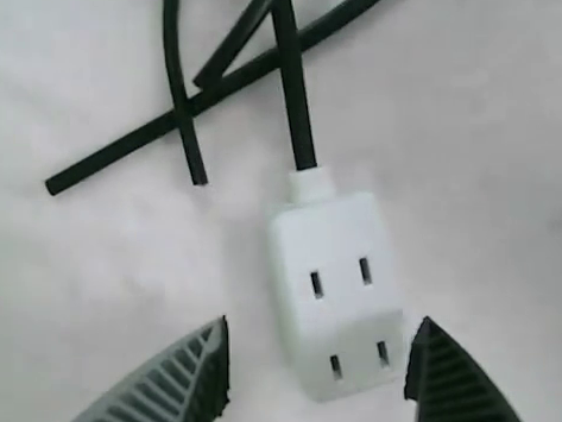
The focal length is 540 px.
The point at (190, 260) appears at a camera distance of 14.0 centimetres.
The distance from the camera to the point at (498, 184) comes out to 13.7 centimetres.
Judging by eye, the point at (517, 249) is 14.0 centimetres from the camera.
